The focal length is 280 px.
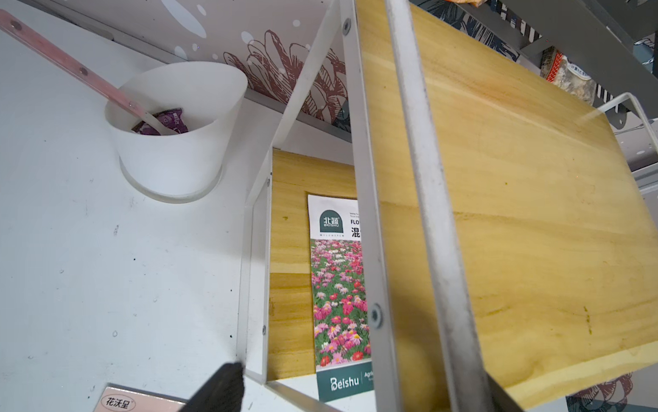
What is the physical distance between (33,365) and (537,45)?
560mm

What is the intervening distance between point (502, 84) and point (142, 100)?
1.219ft

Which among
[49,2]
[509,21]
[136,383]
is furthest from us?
[49,2]

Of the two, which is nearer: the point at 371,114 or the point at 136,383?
the point at 371,114

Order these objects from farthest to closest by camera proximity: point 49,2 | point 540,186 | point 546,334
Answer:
point 49,2 > point 540,186 > point 546,334

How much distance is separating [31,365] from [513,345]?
41.4cm

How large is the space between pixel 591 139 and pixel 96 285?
51.2 centimetres

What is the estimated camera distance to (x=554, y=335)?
0.423ft

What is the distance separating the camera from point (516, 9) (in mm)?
227

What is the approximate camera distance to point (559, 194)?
0.176 m

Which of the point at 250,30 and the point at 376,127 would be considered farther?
the point at 250,30

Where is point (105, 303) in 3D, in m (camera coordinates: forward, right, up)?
(0.333, -0.245, -0.101)

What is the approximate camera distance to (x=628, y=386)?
550 millimetres

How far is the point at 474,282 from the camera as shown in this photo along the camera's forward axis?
12.0cm

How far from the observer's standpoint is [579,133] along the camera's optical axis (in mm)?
225

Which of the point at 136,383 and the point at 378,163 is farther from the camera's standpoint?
the point at 136,383

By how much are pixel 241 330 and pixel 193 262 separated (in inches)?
4.02

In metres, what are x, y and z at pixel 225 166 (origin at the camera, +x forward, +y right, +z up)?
(0.446, -0.155, 0.055)

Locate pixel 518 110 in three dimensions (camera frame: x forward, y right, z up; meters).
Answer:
(0.190, 0.131, 0.062)

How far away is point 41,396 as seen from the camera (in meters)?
0.289

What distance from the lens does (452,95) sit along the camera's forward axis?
0.529 feet

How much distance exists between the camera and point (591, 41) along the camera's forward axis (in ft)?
0.775

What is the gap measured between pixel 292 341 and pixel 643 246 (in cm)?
28.6
